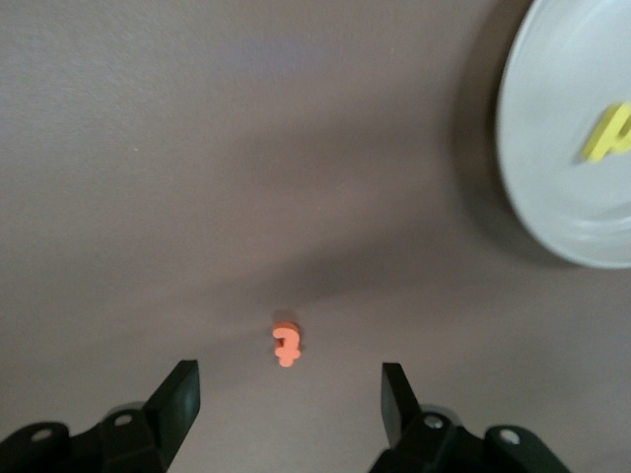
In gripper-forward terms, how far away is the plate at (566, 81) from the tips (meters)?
0.063

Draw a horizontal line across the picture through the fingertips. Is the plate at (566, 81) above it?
yes

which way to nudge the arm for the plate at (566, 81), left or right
right

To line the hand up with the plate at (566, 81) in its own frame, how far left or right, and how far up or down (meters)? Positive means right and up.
0.150, 0.141

